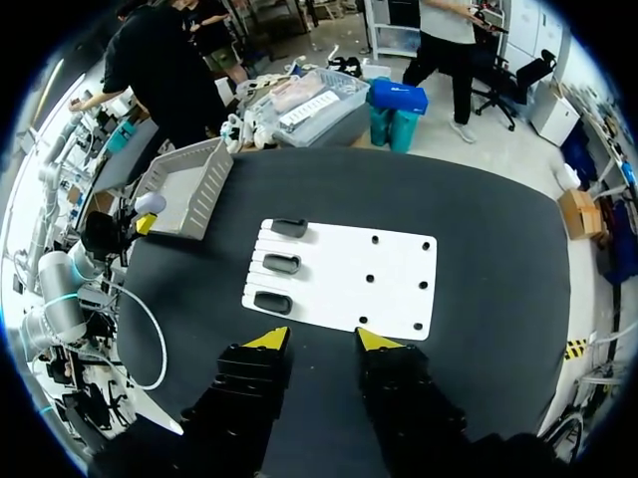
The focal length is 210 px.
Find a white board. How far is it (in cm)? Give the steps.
Location: (331, 293)
Endpoints: (334, 327), (347, 227)
Size in the image = √((347 − 334)² + (327 − 227)²) = 101 px
Real size ≈ 15.7 cm
Distance from the camera = focal length × real size / size in the image = 210 × 15.7 / 101 = 32.6 cm
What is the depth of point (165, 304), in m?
0.374
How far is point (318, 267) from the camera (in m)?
0.323
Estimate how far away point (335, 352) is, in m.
0.285
